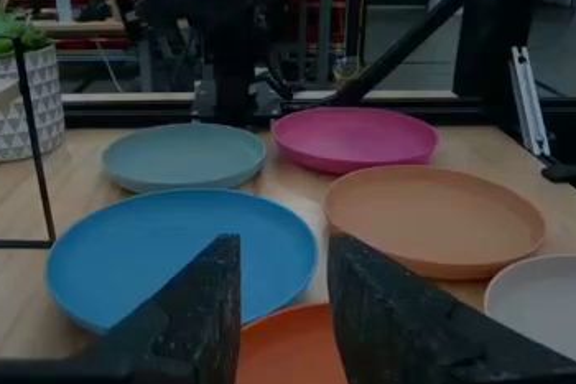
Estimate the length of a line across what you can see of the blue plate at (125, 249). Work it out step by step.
Physical span: about 19.7 cm
Opposite edges: (47, 267), (315, 249)
Span in the image = sqrt((315 - 47)^2 + (267 - 249)^2) = 269 px
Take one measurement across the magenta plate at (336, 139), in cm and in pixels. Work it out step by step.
Physical span: about 19.1 cm
Opposite edges: (275, 140), (436, 140)
Span in the image = 436 - 275 = 161 px
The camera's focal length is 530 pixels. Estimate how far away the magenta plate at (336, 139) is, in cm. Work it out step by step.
Depth = focal length * physical span / span in the image = 530 * 19.1 / 161 = 62.9 cm
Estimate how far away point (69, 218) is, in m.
0.51
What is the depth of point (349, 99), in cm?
76.5
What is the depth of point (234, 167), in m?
0.59
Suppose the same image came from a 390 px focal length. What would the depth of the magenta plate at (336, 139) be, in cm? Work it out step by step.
Depth = focal length * physical span / span in the image = 390 * 19.1 / 161 = 46.3 cm
